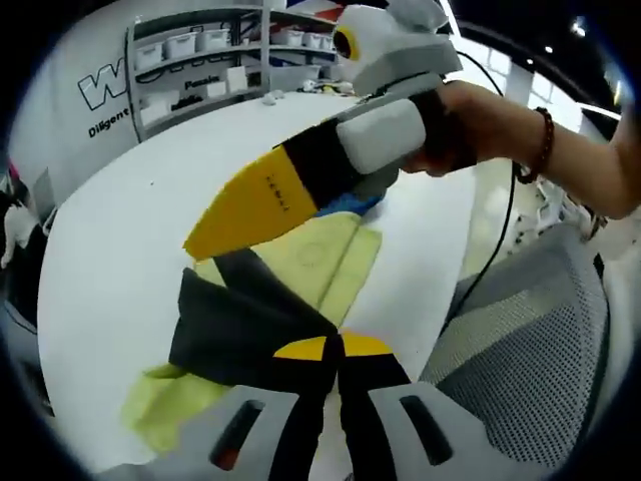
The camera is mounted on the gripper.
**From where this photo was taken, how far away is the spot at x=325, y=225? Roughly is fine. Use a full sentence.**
Looking through the camera, the spot at x=325, y=225 is about 28 cm away.

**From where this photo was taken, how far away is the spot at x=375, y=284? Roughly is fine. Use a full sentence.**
Looking through the camera, the spot at x=375, y=284 is about 23 cm away.

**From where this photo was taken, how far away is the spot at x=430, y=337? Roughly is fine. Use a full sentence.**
Looking through the camera, the spot at x=430, y=337 is about 18 cm away.

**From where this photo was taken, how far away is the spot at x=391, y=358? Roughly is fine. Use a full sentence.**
Looking through the camera, the spot at x=391, y=358 is about 8 cm away.

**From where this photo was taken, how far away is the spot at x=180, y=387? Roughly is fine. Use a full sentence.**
Looking through the camera, the spot at x=180, y=387 is about 13 cm away.

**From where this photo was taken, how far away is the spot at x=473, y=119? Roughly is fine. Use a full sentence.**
Looking through the camera, the spot at x=473, y=119 is about 9 cm away.

